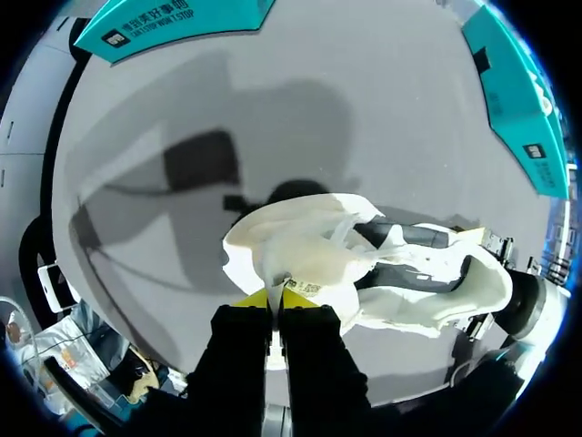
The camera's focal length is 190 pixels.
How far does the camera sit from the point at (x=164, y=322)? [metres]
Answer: 0.241 m
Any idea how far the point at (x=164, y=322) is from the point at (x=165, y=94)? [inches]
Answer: 14.0 in
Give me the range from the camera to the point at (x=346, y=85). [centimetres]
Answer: 17.4 cm
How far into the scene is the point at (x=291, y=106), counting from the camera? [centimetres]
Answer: 18.4 cm
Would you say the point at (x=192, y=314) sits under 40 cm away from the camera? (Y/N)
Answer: Y
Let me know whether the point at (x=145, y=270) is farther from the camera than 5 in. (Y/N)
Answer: Y
